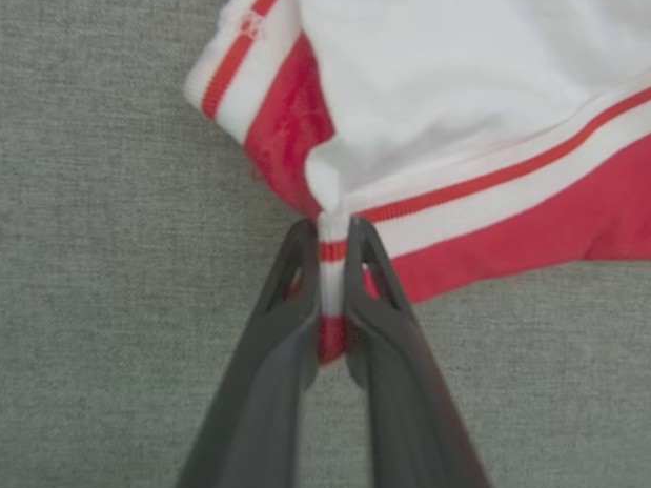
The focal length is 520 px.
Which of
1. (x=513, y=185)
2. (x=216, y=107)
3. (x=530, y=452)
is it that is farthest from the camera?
(x=530, y=452)

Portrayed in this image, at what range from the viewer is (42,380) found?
131 mm

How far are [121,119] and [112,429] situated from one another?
0.265 feet

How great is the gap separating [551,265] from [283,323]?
0.105 meters

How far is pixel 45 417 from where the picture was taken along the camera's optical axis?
132mm

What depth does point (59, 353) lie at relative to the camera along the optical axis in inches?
5.15

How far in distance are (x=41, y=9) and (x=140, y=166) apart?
0.047 meters

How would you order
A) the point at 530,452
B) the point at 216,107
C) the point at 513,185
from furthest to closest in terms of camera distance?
the point at 530,452
the point at 513,185
the point at 216,107

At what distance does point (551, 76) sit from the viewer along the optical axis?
0.141 meters

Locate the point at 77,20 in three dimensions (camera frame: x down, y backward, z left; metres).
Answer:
(-0.058, -0.126, 0.064)

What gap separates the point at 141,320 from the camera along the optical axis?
5.28 inches

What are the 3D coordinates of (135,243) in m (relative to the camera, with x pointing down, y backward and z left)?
(0.000, -0.132, 0.049)

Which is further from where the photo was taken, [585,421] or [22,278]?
[585,421]

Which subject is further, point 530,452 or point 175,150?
point 530,452

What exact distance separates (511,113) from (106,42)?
10.7cm

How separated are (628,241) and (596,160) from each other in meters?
0.028

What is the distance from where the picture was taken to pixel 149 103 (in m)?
0.130

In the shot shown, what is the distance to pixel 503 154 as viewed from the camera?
5.37 inches

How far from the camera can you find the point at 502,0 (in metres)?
0.135

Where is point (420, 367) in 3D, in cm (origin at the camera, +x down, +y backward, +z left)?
(1.7, -7.3, -1.3)

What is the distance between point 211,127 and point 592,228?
114mm

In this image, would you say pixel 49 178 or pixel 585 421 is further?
pixel 585 421

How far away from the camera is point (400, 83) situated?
117mm
